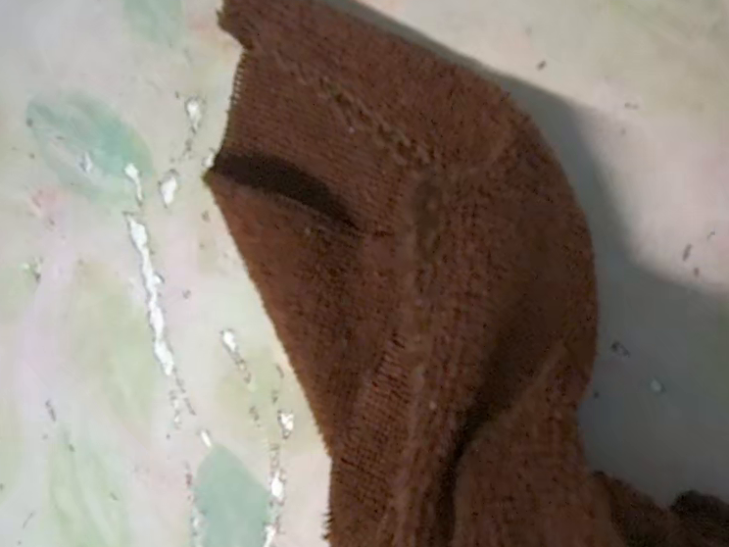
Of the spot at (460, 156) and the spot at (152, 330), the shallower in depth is the spot at (460, 156).
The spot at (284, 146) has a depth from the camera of 0.132 metres.
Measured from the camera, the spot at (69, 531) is 0.170 metres away.
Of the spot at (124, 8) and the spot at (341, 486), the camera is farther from the spot at (124, 8).
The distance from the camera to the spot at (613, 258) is 0.107 metres.
